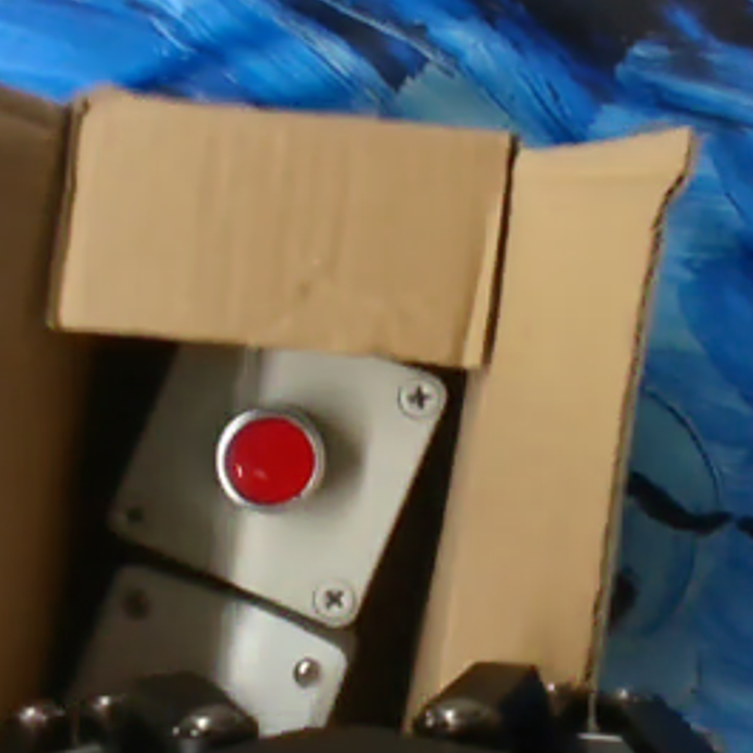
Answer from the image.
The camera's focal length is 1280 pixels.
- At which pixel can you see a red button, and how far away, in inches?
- x=268, y=461, 13 in
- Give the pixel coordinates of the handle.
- Not visible
